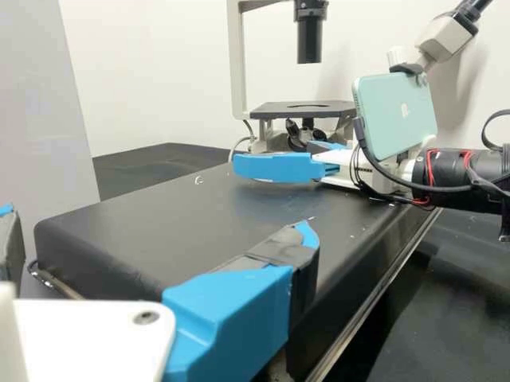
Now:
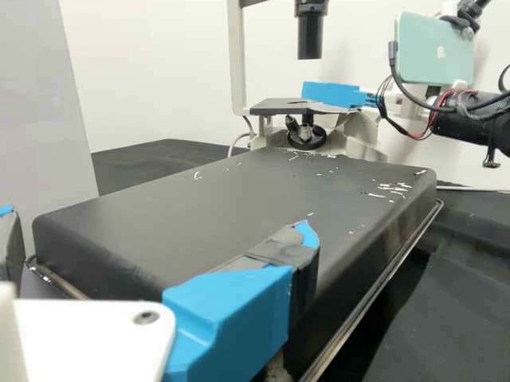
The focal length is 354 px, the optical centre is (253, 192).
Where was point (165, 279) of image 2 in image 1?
[166, 282]
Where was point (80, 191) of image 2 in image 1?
[81, 196]
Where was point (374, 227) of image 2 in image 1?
[374, 230]
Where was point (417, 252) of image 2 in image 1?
[418, 255]
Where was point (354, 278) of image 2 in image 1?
[355, 281]
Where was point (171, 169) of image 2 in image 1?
[172, 174]
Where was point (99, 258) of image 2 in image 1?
[100, 262]
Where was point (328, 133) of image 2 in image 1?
[328, 136]
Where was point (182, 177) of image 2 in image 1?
[182, 181]
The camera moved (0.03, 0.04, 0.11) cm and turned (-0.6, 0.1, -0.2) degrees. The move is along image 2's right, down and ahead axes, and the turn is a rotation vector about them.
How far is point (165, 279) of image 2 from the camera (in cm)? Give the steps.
In image 1: (166, 282)
Lens distortion: small
Without the rotation = (166, 282) rotated by (0.6, -0.1, 0.2) degrees = (165, 278)
Disparity in y = 278 - 279 = -1 px, too small to triangulate
Estimated depth ≈ 20.1 cm
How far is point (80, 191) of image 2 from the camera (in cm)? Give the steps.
In image 1: (81, 196)
Lens distortion: small
Without the rotation = (81, 196) rotated by (0.6, -0.1, 0.2) degrees = (80, 192)
Disparity in y = 192 - 191 = 1 px, too small to triangulate
Estimated depth ≈ 34.9 cm
